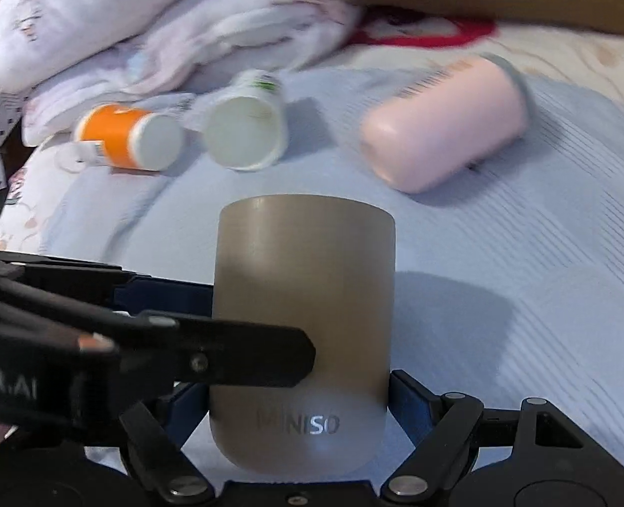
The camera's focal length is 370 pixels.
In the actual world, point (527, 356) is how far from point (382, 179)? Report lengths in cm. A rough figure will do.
~14 centimeters.
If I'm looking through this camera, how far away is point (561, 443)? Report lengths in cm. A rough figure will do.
~7 centimeters.
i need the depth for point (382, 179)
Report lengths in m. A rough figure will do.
~0.25 meters.
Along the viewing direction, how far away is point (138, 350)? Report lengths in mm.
~80 millimeters.
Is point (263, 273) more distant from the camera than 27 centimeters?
No.
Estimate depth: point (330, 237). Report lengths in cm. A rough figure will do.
~12 centimeters.
